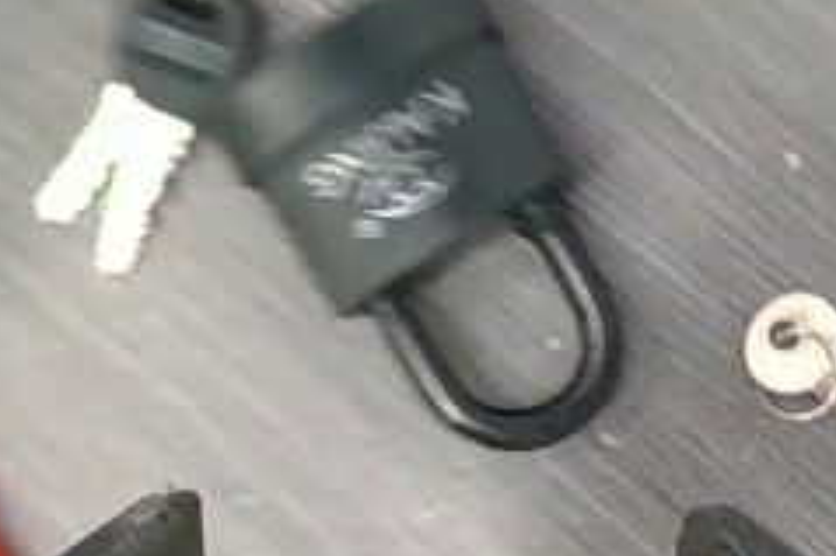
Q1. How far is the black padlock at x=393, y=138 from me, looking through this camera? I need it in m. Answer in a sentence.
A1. The estimated depth of the black padlock at x=393, y=138 from the camera is 0.250 metres.

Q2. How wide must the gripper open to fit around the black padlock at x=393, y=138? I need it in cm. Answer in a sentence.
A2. Side to side, the width of the black padlock at x=393, y=138 is about 5.0 centimetres.

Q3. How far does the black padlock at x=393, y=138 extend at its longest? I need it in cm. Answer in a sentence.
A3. The span of the black padlock at x=393, y=138 along its longest direction is 8.7 centimetres.

